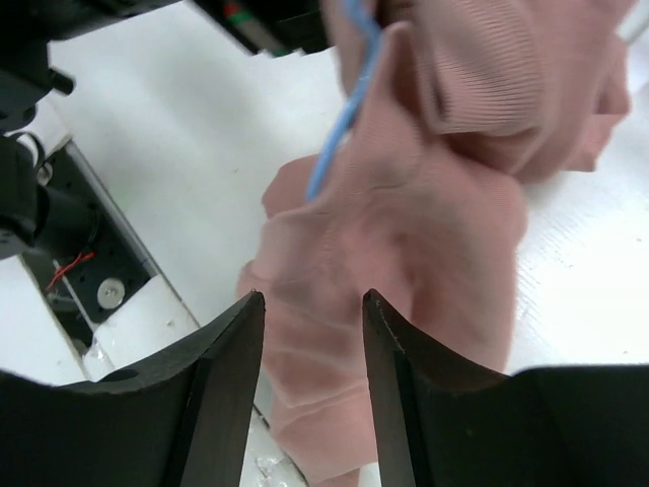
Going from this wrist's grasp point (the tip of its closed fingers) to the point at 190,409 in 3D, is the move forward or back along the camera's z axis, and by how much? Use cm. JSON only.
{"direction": "back", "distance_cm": 7.6}

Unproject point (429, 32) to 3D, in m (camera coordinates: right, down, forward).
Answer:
(0.027, -0.055, 0.103)

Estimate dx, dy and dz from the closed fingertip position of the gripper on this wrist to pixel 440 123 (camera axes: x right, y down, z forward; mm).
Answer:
(36, -53, -40)

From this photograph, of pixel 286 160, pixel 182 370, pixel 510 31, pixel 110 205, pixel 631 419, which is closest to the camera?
pixel 631 419

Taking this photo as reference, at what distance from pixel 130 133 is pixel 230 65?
133 millimetres

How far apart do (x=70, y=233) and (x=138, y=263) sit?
66 millimetres

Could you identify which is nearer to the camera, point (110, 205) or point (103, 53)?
point (110, 205)

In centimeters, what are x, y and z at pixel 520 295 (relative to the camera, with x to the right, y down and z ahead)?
(14.9, 3.8, 30.5)

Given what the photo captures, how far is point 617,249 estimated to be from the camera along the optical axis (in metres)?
0.296

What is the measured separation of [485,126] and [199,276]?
318mm

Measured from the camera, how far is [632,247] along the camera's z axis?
0.294 m

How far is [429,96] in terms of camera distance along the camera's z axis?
10.6 centimetres

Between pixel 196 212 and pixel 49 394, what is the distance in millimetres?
368

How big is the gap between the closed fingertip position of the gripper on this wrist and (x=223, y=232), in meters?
0.250

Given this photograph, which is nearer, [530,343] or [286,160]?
[530,343]

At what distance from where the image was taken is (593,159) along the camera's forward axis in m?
0.276

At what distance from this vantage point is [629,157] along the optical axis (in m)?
0.307

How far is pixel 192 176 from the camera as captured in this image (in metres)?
0.402

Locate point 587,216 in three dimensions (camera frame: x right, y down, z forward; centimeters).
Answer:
(20.1, -2.3, 30.5)

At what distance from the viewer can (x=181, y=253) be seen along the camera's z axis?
15.19 inches

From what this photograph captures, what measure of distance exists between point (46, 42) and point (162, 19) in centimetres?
32.7

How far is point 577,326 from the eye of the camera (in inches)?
11.46

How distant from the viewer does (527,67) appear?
100 mm

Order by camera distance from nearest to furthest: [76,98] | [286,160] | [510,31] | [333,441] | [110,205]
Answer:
[510,31]
[333,441]
[286,160]
[110,205]
[76,98]

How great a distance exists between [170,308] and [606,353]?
359 millimetres

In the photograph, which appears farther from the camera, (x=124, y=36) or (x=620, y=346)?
(x=124, y=36)

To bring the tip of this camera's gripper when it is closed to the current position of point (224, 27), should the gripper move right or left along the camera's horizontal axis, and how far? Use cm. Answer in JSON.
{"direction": "left", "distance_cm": 3.0}
